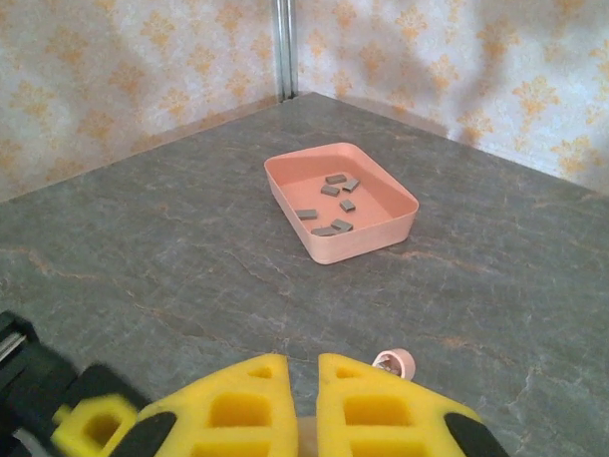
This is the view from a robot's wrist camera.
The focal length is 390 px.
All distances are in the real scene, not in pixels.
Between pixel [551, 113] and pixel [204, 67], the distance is 23.0 inches.
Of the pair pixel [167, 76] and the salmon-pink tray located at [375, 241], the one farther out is pixel [167, 76].
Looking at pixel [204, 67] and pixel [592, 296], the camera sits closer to pixel [592, 296].
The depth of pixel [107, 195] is 21.2 inches.
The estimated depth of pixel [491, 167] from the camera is 22.1 inches.
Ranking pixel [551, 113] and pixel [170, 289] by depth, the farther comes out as pixel [551, 113].
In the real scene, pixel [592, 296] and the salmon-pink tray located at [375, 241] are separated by 8.3 inches, point to point.
